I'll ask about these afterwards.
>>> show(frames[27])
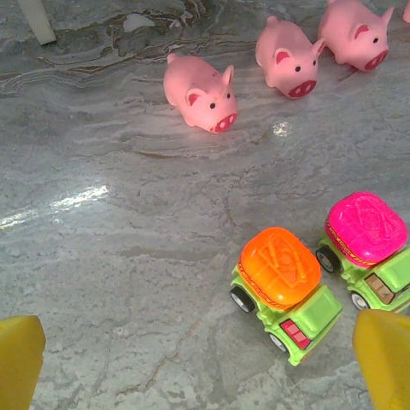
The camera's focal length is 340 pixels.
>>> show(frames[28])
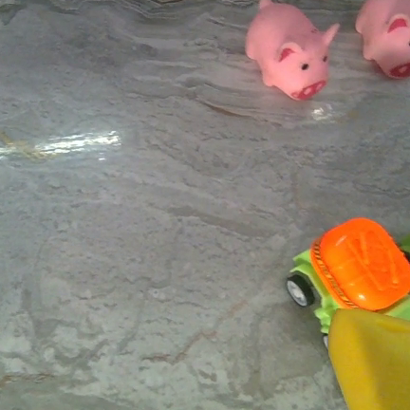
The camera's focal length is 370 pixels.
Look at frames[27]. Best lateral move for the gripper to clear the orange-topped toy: left.
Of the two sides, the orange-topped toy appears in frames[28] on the right.
